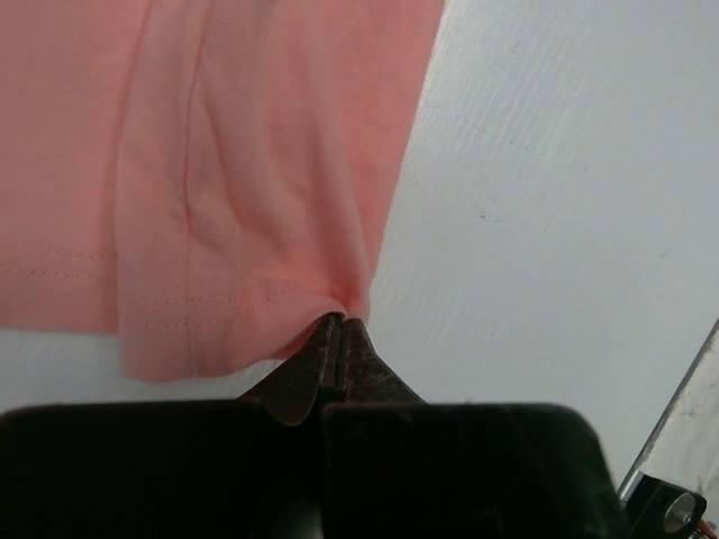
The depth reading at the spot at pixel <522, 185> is 18.0 centimetres.
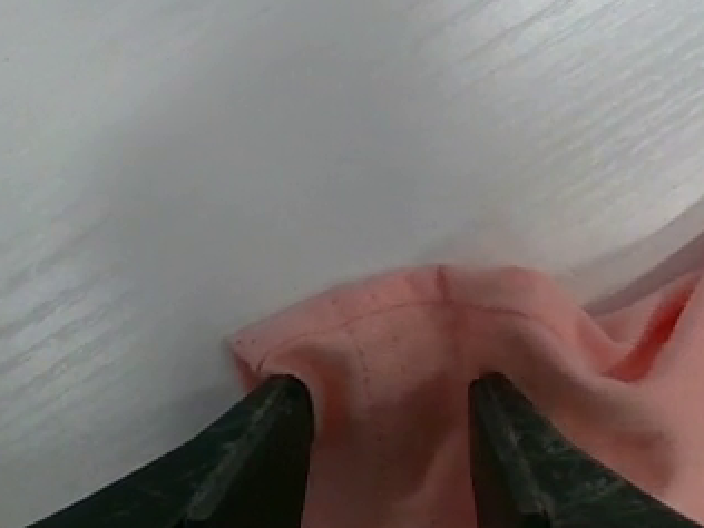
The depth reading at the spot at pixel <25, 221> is 14.4 centimetres.
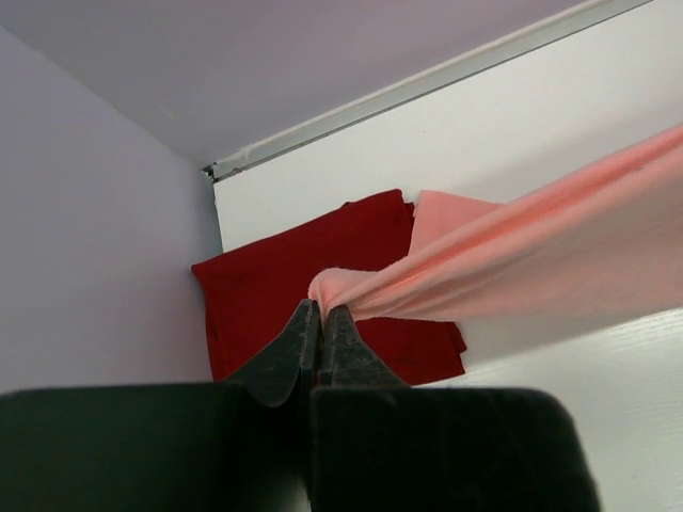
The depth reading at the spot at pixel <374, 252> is 46.4 centimetres.
